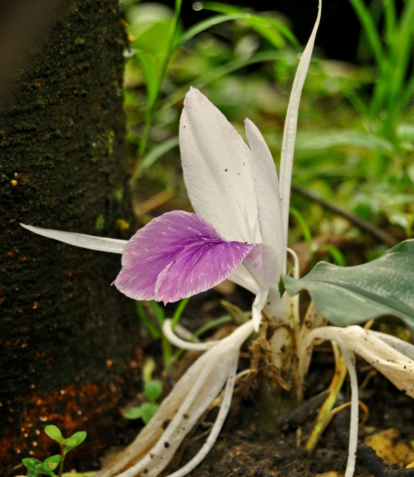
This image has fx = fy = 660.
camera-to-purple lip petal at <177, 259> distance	0.196m.
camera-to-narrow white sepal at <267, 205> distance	0.196m.
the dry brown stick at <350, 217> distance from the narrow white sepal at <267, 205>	0.132m.
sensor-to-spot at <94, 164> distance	0.229m.
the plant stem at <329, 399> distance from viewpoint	0.228m.
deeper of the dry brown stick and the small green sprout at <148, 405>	The dry brown stick.
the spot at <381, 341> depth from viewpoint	0.210m.
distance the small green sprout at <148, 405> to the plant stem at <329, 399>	0.064m.
